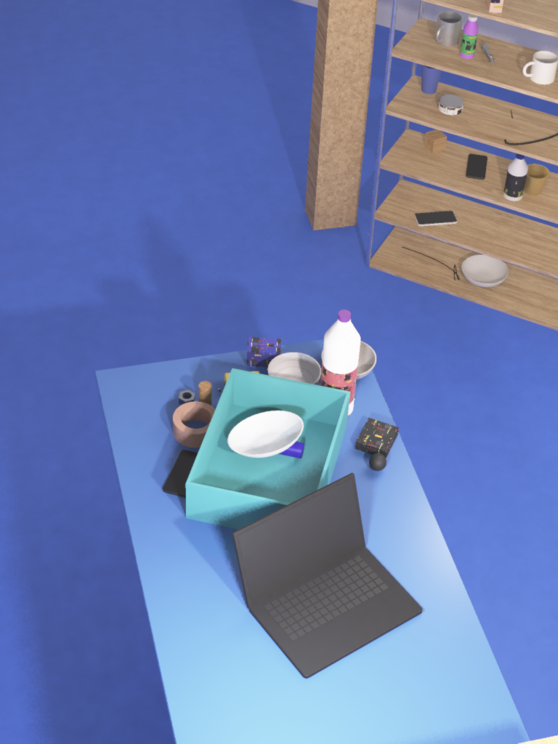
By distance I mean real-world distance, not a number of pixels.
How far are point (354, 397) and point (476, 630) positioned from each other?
2.363ft

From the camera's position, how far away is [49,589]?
13.272ft

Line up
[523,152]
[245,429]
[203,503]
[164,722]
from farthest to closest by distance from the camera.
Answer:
[523,152], [164,722], [245,429], [203,503]

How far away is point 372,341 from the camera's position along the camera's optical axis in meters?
4.89

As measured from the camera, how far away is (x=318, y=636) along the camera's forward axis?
300.0cm

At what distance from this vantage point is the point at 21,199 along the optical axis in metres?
5.41

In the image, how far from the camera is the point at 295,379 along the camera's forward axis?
3.60 meters

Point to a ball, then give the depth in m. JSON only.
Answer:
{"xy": [378, 462], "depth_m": 3.349}

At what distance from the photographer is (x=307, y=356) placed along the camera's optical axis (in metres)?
3.59

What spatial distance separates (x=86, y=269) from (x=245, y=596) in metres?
2.34

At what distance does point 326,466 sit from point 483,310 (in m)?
1.97

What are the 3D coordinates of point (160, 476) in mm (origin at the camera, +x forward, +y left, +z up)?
(3337, 283, -252)

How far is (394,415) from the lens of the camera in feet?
15.17

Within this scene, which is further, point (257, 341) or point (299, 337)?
point (299, 337)

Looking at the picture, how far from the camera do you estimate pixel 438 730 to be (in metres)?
2.86

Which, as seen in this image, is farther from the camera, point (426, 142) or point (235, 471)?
point (426, 142)

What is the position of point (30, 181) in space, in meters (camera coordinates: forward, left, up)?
(5.503, 0.985, 0.755)

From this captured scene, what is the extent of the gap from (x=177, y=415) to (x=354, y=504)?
548 mm
